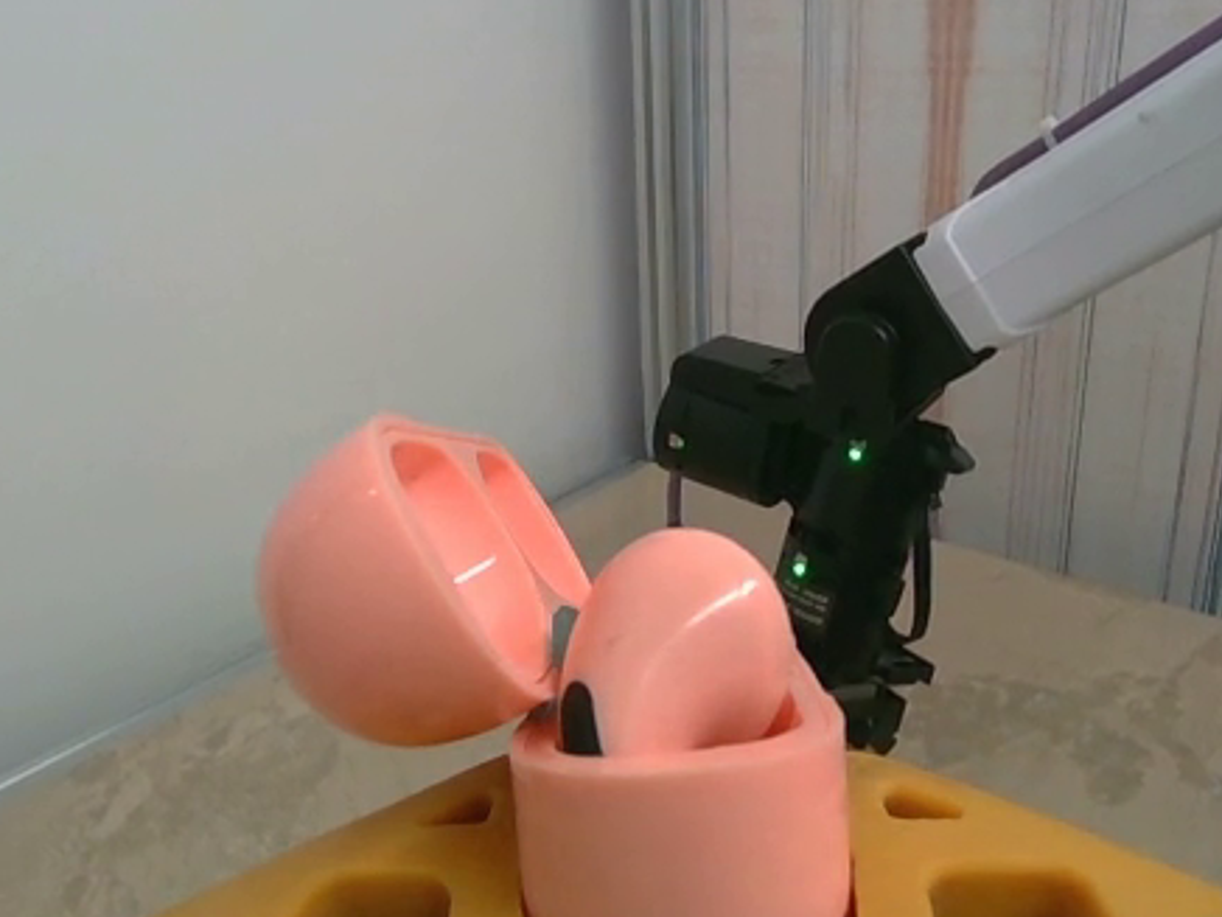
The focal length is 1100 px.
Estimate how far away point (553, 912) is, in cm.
6.3
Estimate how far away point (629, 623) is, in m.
0.069
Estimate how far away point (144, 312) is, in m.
0.679
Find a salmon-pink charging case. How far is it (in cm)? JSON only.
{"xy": [416, 570], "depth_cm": 6.2}
